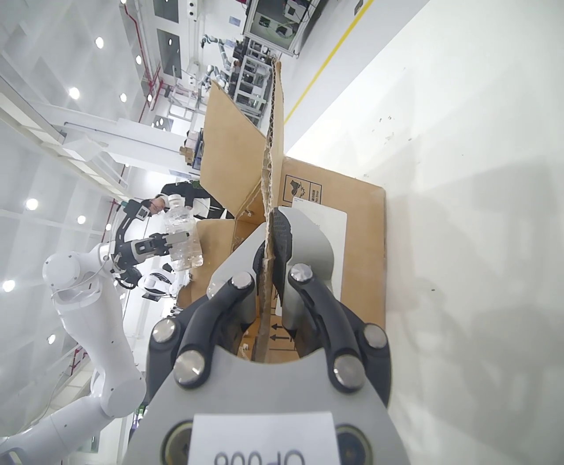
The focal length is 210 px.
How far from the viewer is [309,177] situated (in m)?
0.23

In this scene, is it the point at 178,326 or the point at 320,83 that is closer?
the point at 178,326

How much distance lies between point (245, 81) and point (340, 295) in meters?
5.43

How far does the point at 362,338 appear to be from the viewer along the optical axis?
6.8 centimetres

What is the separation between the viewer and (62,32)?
3.34 metres

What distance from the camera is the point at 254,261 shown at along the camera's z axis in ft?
0.32

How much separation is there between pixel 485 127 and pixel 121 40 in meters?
7.67

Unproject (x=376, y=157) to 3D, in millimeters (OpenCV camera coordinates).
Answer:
(156, -100, 317)

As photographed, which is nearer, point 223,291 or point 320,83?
point 223,291

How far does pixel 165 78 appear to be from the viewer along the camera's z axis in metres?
6.21

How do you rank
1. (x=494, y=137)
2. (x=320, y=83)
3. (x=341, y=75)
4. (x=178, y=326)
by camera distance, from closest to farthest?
(x=178, y=326) → (x=494, y=137) → (x=341, y=75) → (x=320, y=83)

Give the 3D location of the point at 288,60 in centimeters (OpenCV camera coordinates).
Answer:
(24.7, -291.3, 368.6)

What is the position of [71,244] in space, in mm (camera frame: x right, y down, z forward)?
(-5141, 535, 5122)

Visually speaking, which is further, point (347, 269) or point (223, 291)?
point (347, 269)

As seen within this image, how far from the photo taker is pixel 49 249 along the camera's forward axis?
14.522ft

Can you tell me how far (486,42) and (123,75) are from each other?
7661 millimetres

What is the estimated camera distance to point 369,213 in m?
0.26

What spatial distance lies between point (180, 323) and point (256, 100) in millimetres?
5253

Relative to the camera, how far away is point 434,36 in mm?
245

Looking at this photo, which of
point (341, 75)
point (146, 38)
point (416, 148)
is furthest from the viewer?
point (146, 38)

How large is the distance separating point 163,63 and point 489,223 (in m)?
8.32

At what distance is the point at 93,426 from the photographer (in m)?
0.41

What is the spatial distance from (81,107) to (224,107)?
6275mm
